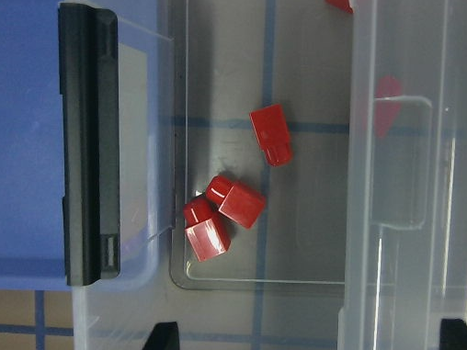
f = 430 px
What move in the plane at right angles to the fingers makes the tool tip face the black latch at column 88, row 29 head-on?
12.7 centimetres left and 13.5 centimetres up, roughly.

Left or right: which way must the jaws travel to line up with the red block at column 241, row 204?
I'd say left.

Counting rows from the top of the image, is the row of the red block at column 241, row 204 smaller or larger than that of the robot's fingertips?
The row number is smaller for the red block at column 241, row 204.

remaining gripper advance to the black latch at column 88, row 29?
About 11.7 centimetres, forward only.

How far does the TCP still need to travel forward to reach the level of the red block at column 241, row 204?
About 25.2 centimetres along the axis.

